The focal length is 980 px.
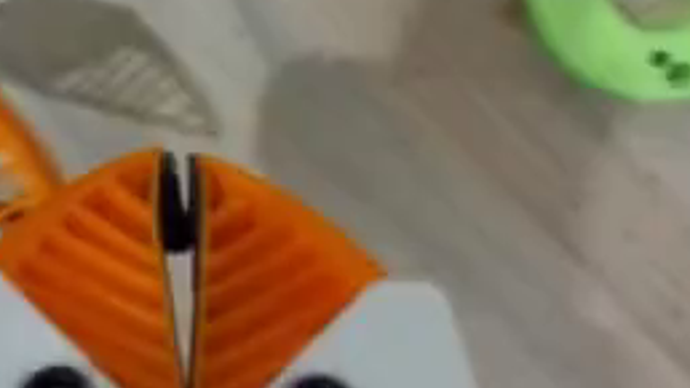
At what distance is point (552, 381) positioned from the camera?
42.1 cm

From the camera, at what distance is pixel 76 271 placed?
0.164 meters

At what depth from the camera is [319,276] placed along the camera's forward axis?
0.554 feet

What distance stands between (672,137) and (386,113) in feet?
0.344

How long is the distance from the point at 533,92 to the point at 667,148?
0.053m

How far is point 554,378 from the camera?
0.421 m

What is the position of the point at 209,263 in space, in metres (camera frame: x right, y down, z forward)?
(-0.024, 0.012, 0.170)

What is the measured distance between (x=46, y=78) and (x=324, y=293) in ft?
0.868

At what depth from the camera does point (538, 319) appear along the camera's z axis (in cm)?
41.5

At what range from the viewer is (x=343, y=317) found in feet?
0.522

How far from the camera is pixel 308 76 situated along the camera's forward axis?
1.281 feet

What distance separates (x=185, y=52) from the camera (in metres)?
0.390

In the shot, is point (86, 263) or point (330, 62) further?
point (330, 62)

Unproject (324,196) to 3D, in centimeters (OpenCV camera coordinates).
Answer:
(-0.9, 0.1, 40.4)

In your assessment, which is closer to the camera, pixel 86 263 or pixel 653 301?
pixel 86 263

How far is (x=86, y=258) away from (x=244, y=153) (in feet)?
0.779

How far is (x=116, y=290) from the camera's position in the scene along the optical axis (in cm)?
16.3

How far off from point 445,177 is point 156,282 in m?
0.246

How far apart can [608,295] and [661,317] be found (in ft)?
0.070

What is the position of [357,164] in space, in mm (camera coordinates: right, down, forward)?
(4, -12, 399)

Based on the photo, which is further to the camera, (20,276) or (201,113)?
(201,113)
